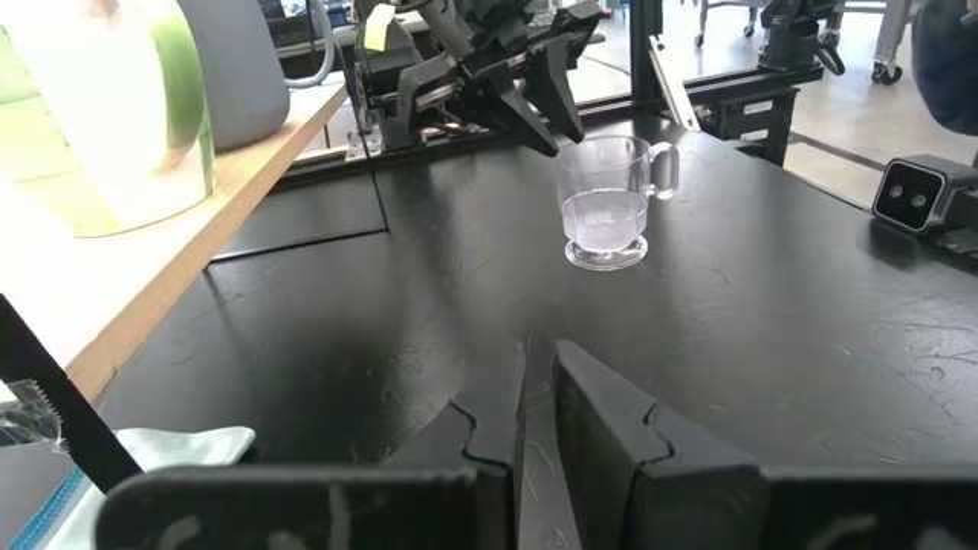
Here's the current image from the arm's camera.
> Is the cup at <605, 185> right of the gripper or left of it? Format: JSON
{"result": "right"}
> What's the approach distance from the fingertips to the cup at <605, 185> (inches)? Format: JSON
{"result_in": 10.1}
